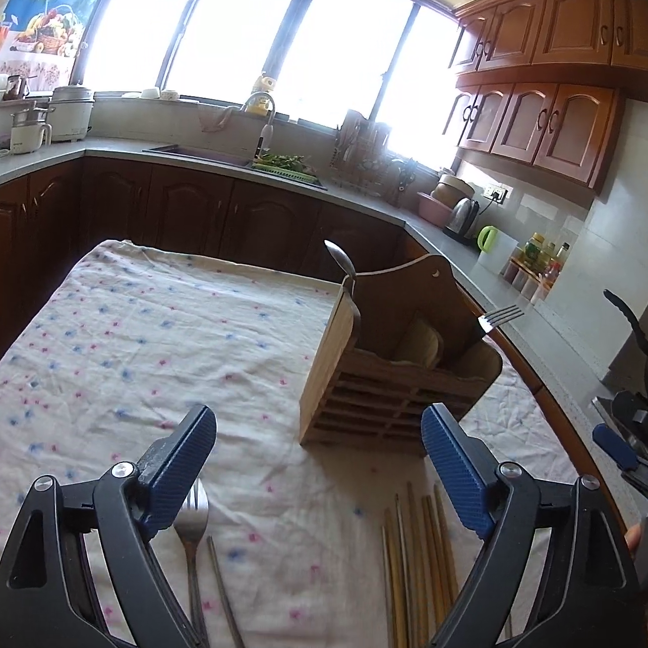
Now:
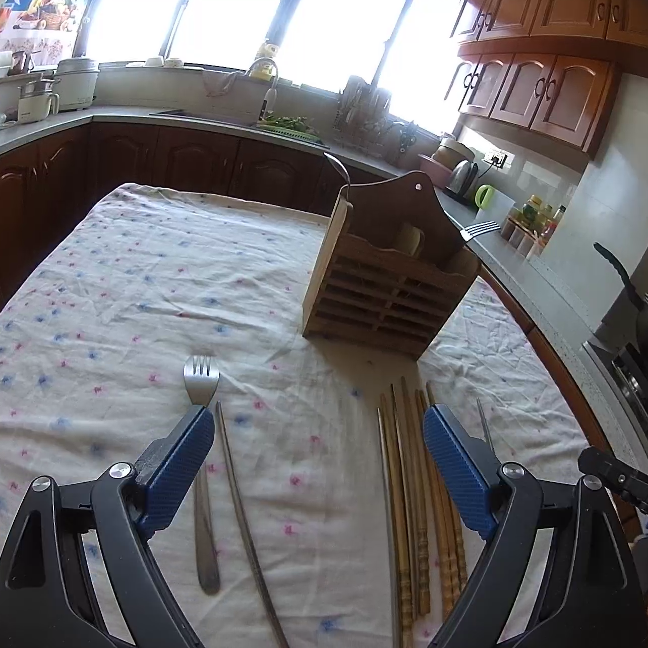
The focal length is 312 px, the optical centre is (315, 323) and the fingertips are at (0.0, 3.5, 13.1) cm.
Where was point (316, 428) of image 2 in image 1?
[316, 556]
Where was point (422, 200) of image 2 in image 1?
[438, 287]
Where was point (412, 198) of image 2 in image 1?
[427, 286]
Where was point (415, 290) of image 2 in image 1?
[428, 399]
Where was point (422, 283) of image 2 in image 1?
[436, 392]
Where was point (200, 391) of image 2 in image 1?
[189, 527]
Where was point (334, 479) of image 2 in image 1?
[335, 607]
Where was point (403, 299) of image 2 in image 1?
[413, 408]
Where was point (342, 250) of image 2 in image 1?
[347, 367]
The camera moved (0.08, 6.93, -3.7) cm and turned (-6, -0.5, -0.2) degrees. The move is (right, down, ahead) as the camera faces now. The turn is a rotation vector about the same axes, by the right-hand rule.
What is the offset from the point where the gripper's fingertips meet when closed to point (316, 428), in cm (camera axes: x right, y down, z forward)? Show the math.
Same point in image 1: (316, 556)
Lens distortion: too large to triangulate
Depth by eye ≈ 23.7 cm
Right of the camera ≈ 0.1 cm
Down from the camera ≈ 8.2 cm
Offset = (right, down, depth) - fingertips = (0.1, 8.2, 23.7) - (0.0, 3.5, 13.1) = (0.1, 4.7, 10.6) cm
Between the fingers? no
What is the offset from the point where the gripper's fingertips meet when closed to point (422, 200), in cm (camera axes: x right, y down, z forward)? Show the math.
Same point in image 1: (438, 287)
Lens distortion: too large to triangulate
Depth by eye ≈ 29.0 cm
Right of the camera ≈ 11.0 cm
Down from the camera ≈ -12.7 cm
Offset = (right, down, depth) - fingertips = (11.0, -12.7, 29.0) - (0.0, 3.5, 13.1) = (11.0, -16.2, 15.9) cm
Between the fingers? no
